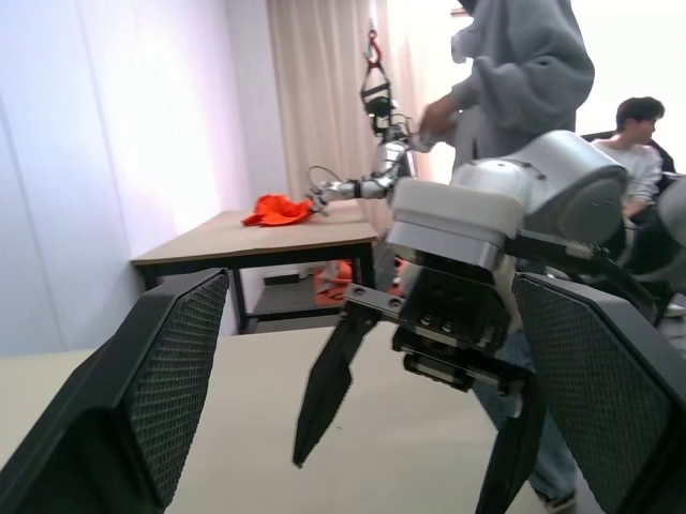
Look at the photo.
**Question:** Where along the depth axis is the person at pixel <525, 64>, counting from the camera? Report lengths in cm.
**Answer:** 89.2

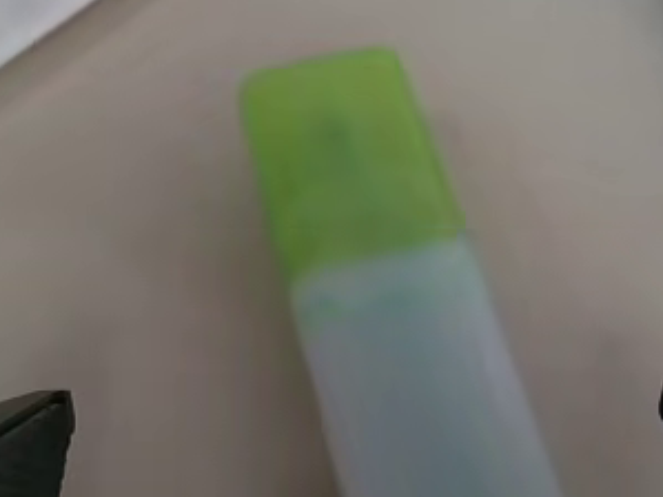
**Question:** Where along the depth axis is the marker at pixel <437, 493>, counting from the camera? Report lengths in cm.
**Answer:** 10.3

